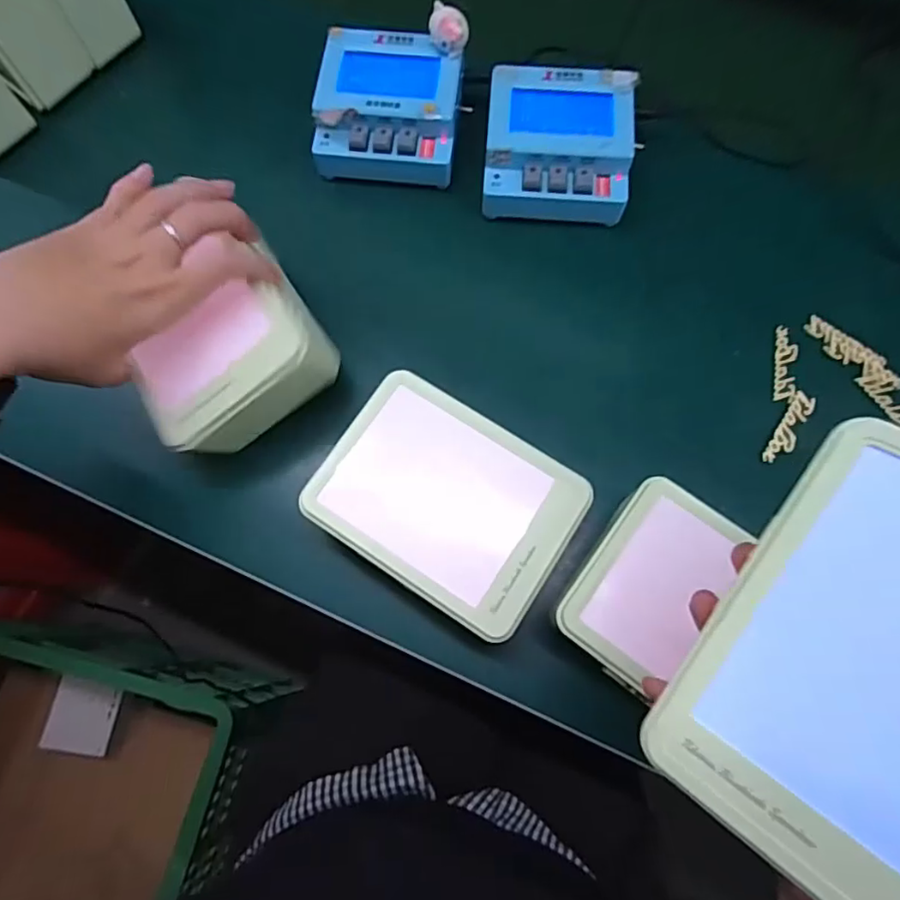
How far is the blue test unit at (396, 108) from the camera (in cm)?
43.2
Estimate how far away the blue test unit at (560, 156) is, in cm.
42.1
